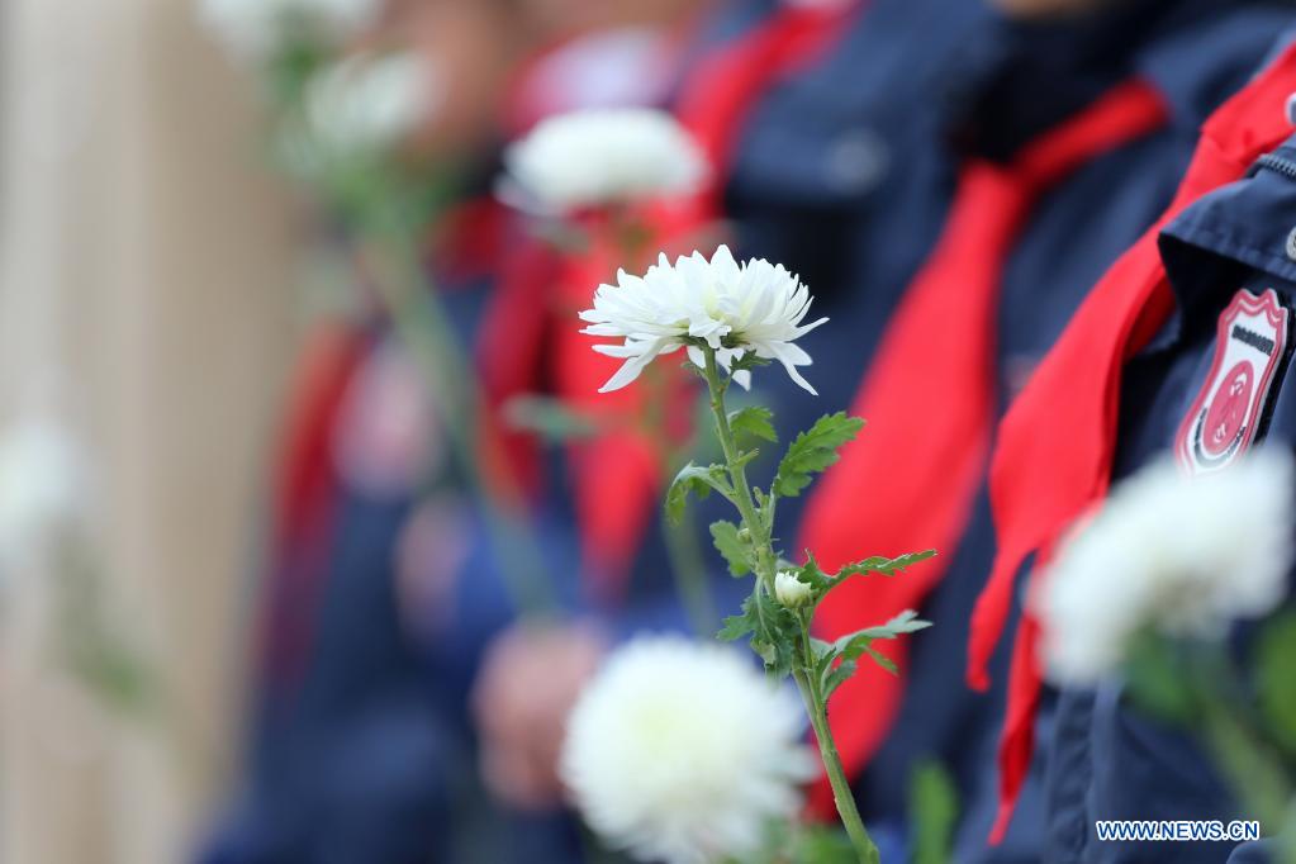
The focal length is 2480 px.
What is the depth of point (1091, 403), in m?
1.018
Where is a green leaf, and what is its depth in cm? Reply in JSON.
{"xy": [863, 648], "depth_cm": 82.2}
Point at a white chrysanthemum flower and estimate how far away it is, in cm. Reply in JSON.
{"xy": [702, 313], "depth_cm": 79.4}
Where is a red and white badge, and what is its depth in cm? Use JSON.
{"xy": [1235, 384], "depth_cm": 94.6}
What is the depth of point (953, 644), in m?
1.204
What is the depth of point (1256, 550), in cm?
65.1
